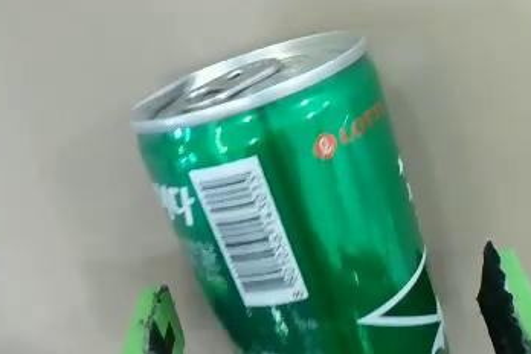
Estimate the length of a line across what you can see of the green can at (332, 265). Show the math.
Actual size ~ 4.9 cm
Edges: (207, 300), (423, 240)
Apparent size = sqrt((423 - 207)**2 + (300 - 240)**2) = 224 px
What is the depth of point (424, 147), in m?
0.148
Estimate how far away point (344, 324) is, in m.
0.109
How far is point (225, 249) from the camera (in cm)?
10.6
